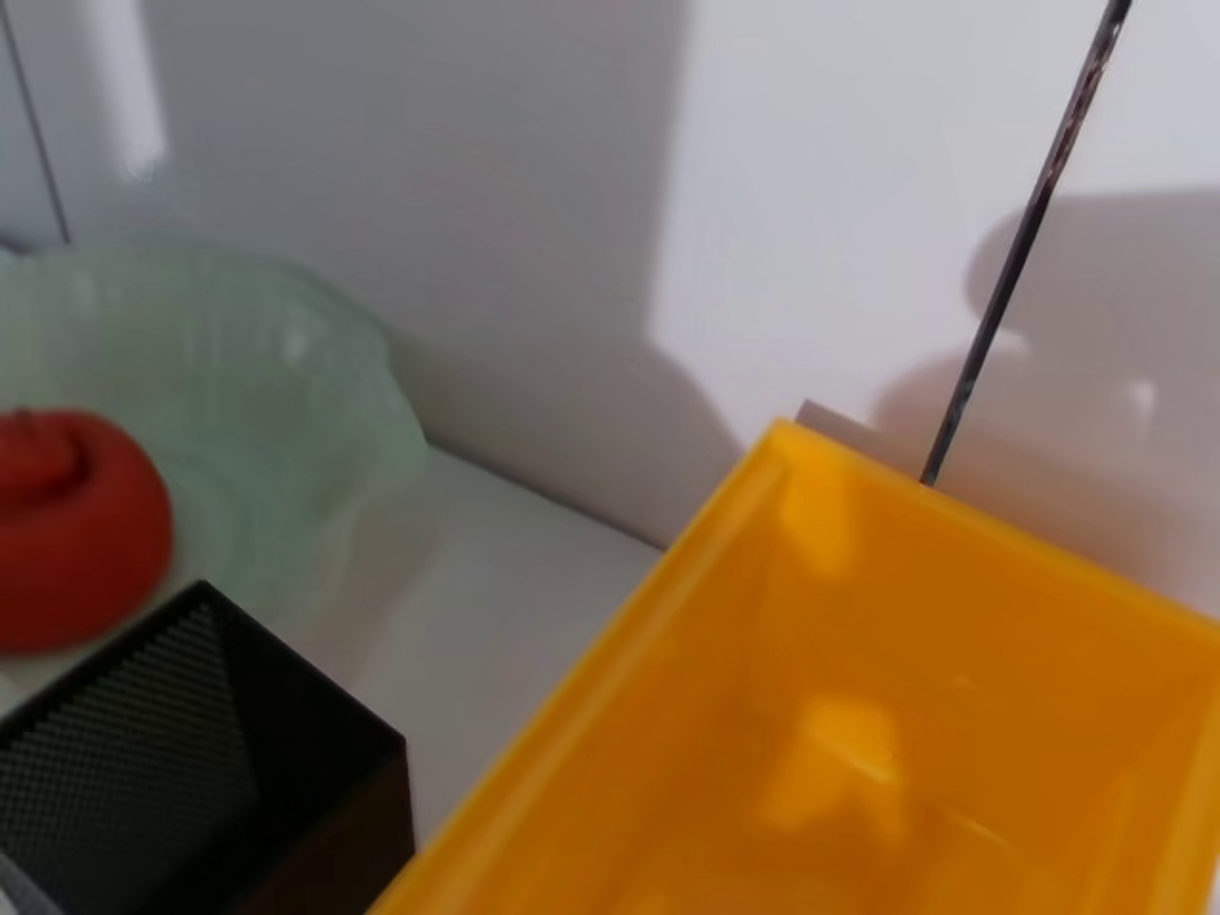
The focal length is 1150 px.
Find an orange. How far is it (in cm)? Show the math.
Pixel: (69, 515)
Opposite edges: (86, 414), (86, 639)
Size in the image = 639 - 414 = 225 px
Physical size ≈ 7.6 cm
Distance from the camera = focal length * physical size / size in the image = 1150 * 7.6 / 225 = 38.8 cm
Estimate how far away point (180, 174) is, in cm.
46.8
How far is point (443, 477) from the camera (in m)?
0.47
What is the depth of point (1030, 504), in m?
0.36
